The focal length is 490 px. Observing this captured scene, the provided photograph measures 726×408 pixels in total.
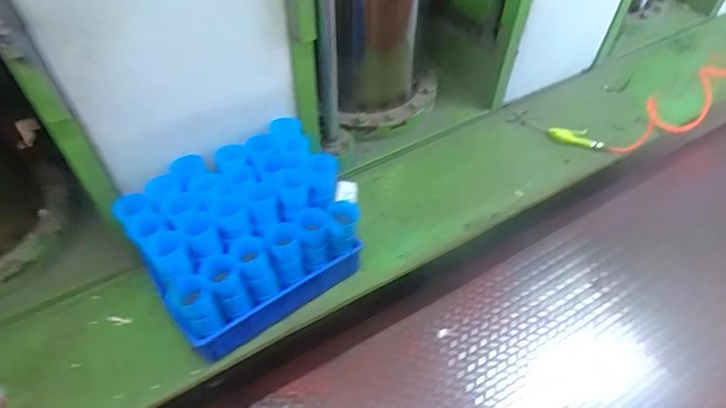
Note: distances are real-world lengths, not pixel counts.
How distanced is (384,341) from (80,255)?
0.848 metres

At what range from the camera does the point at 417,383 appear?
4.580ft

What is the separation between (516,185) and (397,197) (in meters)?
0.351

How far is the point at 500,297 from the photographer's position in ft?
5.139

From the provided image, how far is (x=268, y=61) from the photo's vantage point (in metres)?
0.987

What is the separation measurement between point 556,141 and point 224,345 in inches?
42.16

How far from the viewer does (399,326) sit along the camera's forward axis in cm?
149.3

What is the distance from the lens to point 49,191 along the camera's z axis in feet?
4.020

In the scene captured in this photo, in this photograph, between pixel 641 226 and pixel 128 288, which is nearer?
pixel 128 288

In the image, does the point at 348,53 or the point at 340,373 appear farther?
the point at 340,373

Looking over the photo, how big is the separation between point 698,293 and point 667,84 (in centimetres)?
67.7

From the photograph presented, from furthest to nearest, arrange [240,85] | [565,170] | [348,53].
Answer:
[565,170], [348,53], [240,85]

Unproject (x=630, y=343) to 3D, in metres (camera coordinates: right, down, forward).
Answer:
(0.805, 0.420, 1.465)

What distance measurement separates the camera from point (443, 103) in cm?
142.6

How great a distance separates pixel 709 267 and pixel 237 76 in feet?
5.306

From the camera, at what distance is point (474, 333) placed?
149.9 centimetres

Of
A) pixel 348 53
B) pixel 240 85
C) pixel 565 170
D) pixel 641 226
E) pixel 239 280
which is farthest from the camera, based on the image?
pixel 641 226

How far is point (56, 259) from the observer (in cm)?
108.3

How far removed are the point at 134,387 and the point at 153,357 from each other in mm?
64

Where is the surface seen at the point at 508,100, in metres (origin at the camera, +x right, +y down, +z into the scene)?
(0.437, -0.312, 1.462)

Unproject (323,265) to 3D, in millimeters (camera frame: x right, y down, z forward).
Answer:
(-85, 129, 1033)

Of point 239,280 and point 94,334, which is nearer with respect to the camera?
point 239,280

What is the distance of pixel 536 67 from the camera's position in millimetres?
1435
